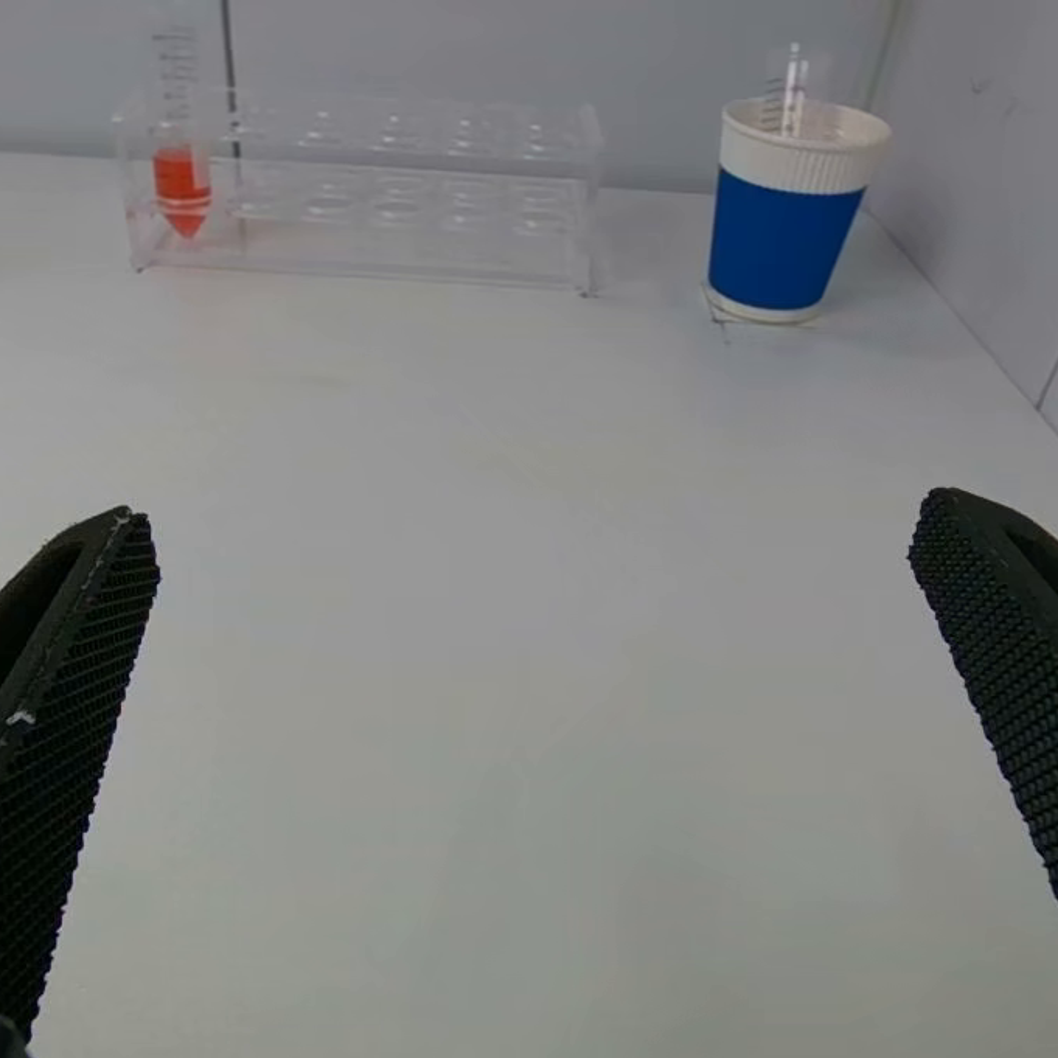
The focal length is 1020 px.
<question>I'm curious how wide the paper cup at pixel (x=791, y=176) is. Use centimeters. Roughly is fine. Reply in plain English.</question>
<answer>The estimated width of the paper cup at pixel (x=791, y=176) is 6 cm.</answer>
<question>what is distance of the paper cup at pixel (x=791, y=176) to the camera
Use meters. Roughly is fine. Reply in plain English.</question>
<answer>The camera is separated from the paper cup at pixel (x=791, y=176) by 0.45 m.</answer>
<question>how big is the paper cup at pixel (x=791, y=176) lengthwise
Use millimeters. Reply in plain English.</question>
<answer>Measured end to end, the paper cup at pixel (x=791, y=176) is approximately 88 mm.</answer>
